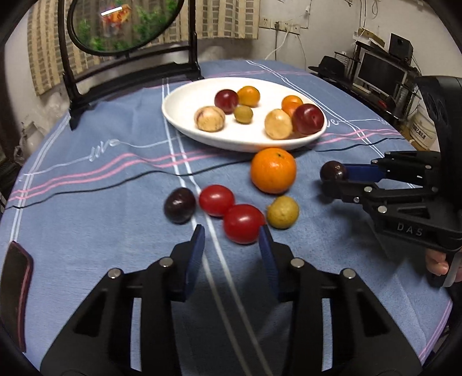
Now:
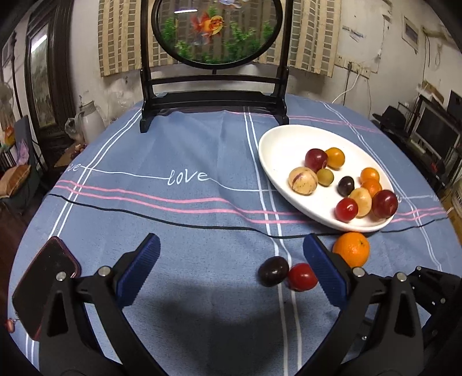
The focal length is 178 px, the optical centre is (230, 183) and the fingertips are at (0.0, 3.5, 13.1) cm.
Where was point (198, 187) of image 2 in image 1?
[111, 152]
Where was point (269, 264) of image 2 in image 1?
[171, 197]
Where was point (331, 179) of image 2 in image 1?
[250, 115]
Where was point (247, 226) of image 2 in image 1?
[152, 169]
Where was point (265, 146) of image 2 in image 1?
[171, 101]
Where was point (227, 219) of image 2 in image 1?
[134, 170]
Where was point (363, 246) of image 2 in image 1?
[283, 158]
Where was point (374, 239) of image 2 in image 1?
[308, 158]
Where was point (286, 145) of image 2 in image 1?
[196, 98]
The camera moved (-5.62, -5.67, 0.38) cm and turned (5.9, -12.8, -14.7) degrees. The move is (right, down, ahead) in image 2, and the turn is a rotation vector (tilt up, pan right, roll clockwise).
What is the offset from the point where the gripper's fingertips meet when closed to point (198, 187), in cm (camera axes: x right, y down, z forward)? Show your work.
Same point in image 1: (111, 152)
Lens distortion: too large to triangulate
Depth ≈ 22.4 cm
Right of the camera = (x - centre x) * depth / focal length = (198 - 230) * 22.4 / 178 = -4.0 cm
Down from the camera = (y - centre y) * depth / focal length = (187 - 183) * 22.4 / 178 = 0.5 cm
Offset = (right, down, depth) - fingertips = (-4.0, 0.5, 22.4) - (0.0, 3.5, 13.1) = (-4.0, -3.0, 9.3) cm
Would the fingertips close on that exact spot? no
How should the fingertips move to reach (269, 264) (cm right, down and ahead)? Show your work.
Same point in image 1: (171, 197)
Lens distortion: too large to triangulate
Depth ≈ 14.5 cm
Right of the camera ≈ 3.4 cm
Down from the camera ≈ 7.3 cm
Offset = (right, down, depth) - fingertips = (3.4, 7.3, 14.5) - (0.0, 3.5, 13.1) = (3.4, 3.8, 1.4) cm
Would the fingertips close on that exact spot? no
